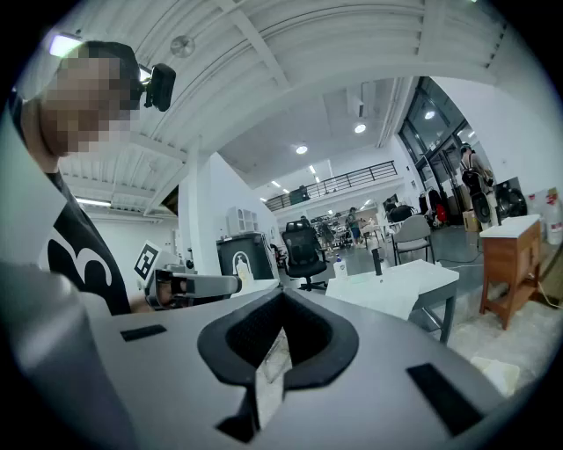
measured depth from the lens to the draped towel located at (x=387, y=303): 45 centimetres
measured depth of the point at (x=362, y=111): 355 centimetres
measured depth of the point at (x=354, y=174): 622 centimetres
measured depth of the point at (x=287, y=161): 684 centimetres
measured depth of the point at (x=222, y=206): 299 centimetres
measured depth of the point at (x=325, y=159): 679 centimetres
